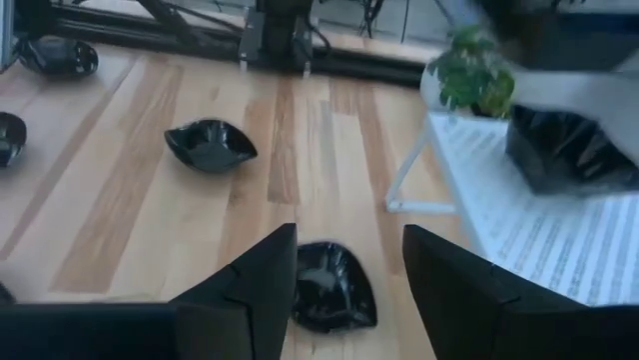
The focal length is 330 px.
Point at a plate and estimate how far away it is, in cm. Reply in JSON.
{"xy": [328, 284], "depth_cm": 30.2}
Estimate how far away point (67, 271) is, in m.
0.286
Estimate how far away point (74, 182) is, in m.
0.344
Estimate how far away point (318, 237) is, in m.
0.360
